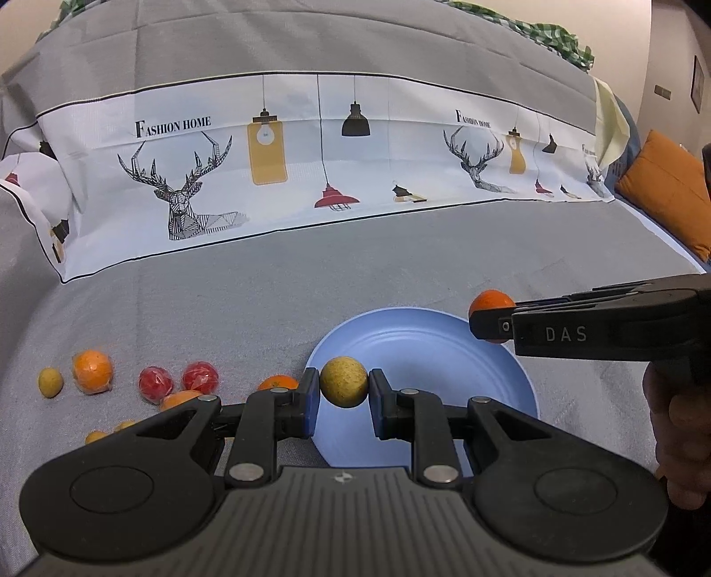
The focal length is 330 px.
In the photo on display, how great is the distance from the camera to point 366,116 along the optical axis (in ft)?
1.811

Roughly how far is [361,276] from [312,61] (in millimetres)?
404

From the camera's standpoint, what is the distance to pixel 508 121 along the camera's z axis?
26.58 inches

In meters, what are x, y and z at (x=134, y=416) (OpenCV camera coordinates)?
(-0.178, 0.100, 0.223)

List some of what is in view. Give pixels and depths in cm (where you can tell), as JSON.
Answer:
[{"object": "light blue plate", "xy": [445, 337], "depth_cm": 31.7}, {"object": "orange cushion", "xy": [665, 191]}, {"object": "printed white cloth band", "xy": [311, 156]}, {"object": "small yellow fruit", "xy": [50, 381]}, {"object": "small yellow-green round fruit", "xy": [344, 381], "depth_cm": 14.2}]

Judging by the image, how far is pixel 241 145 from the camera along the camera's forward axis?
19.32 inches

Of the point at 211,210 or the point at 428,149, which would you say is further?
the point at 428,149

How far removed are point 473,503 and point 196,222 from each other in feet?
1.672

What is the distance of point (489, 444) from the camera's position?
0.070 meters

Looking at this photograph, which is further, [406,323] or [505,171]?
[505,171]

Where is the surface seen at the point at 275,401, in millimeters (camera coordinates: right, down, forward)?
(-22, 32, 97)

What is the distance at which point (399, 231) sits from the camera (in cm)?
49.2

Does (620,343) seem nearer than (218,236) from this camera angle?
Yes

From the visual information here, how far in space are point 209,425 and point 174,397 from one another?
0.168 metres

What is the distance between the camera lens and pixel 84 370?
21.3cm

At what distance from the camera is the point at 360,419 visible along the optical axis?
0.249 meters

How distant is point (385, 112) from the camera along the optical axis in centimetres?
56.0

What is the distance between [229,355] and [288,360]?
0.182ft
